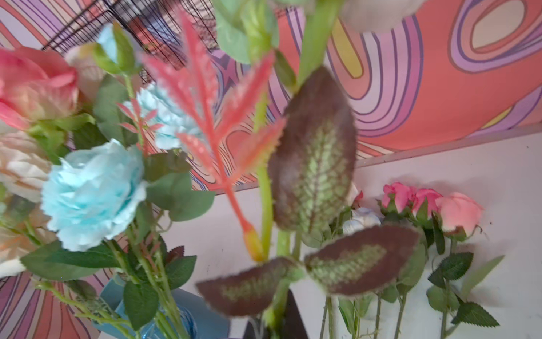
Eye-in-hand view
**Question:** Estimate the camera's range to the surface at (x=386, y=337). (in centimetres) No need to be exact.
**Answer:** Roughly 34 cm from the viewpoint.

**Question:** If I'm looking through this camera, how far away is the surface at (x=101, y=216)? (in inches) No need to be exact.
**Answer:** It's 6 in away.

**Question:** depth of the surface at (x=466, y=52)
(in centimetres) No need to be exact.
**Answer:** Around 37 cm.

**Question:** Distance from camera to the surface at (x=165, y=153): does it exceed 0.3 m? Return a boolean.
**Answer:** False

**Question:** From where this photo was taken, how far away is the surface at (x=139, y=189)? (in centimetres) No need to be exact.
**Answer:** It's about 17 cm away.

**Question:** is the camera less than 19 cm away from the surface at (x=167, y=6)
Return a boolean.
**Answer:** False

